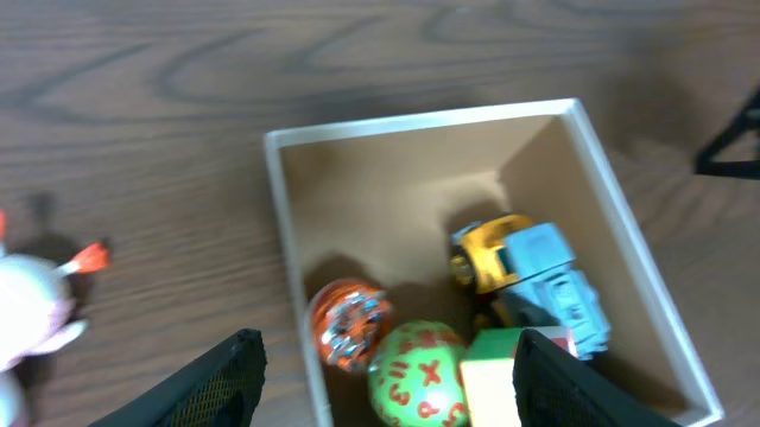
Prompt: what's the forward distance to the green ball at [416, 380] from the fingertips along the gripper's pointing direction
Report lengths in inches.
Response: 2.6 inches.

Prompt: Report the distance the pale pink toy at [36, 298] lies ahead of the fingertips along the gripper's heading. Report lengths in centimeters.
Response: 8.8 centimeters.

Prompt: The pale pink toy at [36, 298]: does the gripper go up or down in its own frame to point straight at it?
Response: Down.

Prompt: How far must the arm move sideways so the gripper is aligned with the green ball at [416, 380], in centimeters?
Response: 1.7 centimeters right.

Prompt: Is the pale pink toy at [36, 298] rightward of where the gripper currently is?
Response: Nope.

